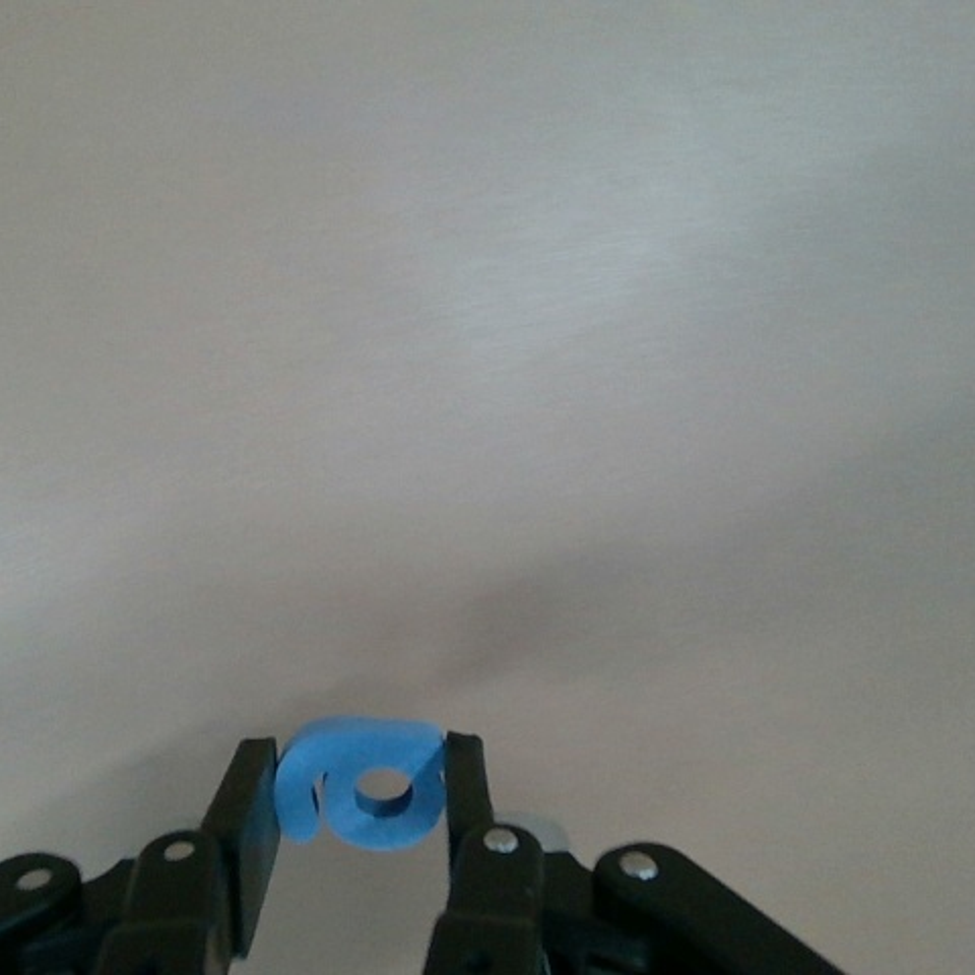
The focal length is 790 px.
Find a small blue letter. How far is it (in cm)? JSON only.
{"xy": [330, 799], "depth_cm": 15.1}
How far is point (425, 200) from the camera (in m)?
0.21
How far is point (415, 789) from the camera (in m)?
0.15
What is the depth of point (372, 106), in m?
0.21
